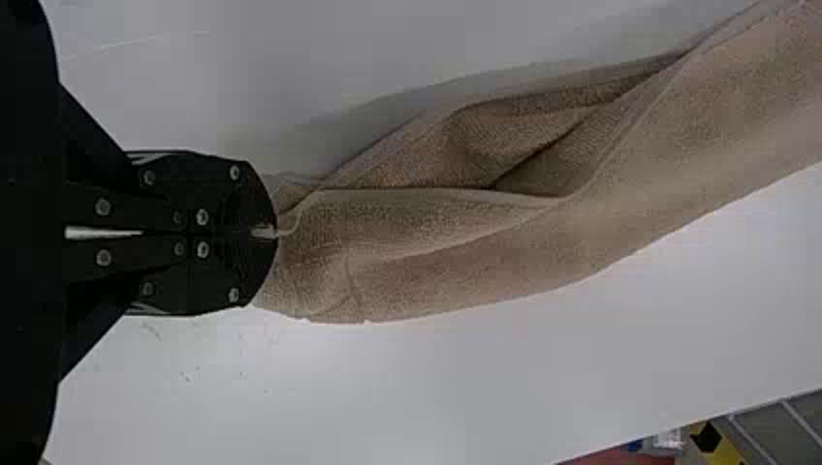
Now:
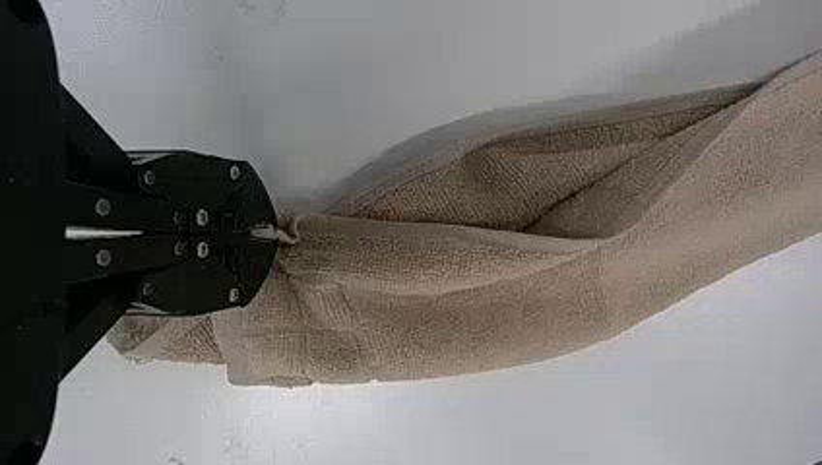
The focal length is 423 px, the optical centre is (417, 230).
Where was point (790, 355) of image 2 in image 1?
[726, 301]
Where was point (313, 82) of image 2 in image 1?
out of view
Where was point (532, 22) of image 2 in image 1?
out of view
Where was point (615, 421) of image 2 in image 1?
[559, 344]
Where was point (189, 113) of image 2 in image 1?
out of view
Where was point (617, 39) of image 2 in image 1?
out of view
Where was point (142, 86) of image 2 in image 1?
out of view
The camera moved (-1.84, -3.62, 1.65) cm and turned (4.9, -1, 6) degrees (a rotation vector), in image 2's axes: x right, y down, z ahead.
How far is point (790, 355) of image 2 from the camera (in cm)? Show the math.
Same point in image 1: (726, 301)
Lens distortion: small
With the camera's turn undone = (726, 301) rotated by (-4.9, 1, -6) degrees = (750, 306)
Shift in y = 306 − 355 = -49 px
Pixels from centre = 306 − 230 = 76 px
Depth = (focal length × move down − pixels from centre × move ahead) ÷ shift = (423 × (-3.62) − 76 × 1.65) ÷ (-49) = (-1531.26 − 125.4) ÷ (-49) = -1656.66 ÷ (-49) = 33.8 cm
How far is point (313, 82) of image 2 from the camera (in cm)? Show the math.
Same point in image 1: out of view, so can't triangulate
Depth ≈ 20.2 cm
